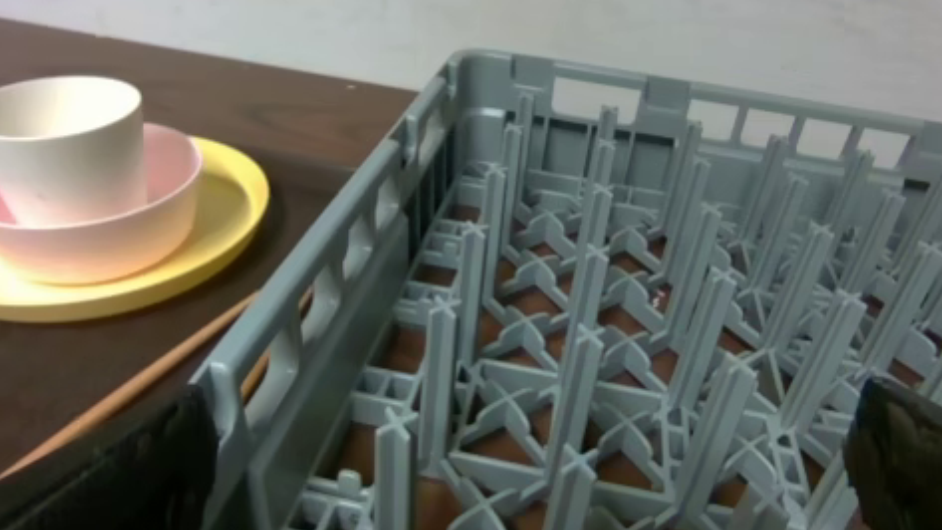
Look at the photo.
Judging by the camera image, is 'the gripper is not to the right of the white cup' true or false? false
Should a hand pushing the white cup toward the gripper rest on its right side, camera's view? no
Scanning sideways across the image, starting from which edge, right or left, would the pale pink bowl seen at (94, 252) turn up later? right
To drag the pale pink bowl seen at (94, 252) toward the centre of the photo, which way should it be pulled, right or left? right
